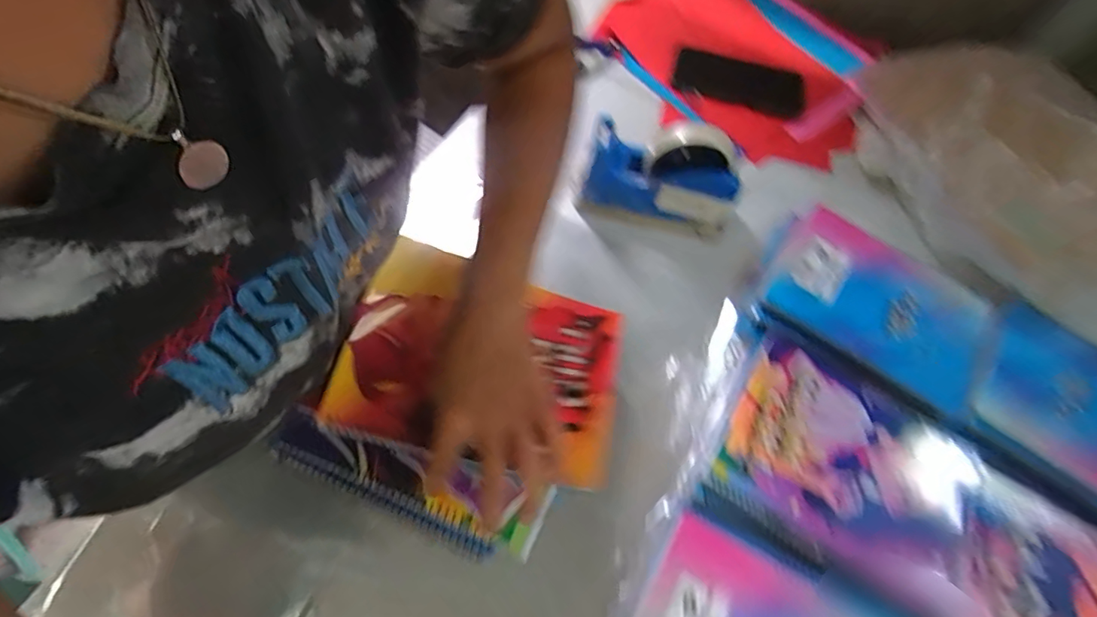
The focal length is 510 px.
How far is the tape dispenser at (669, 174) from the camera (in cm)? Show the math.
Edge pixels: (591, 152), (741, 189)
Real size ~ 15.6 cm
Size in pixels = sqrt((741 - 591)**2 + (189 - 152)**2) = 154 px
Depth = focal length * real size / size in pixels = 510 * 15.6 / 154 = 51.7 cm
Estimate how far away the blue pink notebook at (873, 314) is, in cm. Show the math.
Edge pixels: (777, 249), (974, 370)
Real size ~ 22.6 cm
Size in pixels = sqrt((974 - 777)**2 + (370 - 249)**2) = 231 px
Depth = focal length * real size / size in pixels = 510 * 22.6 / 231 = 49.9 cm
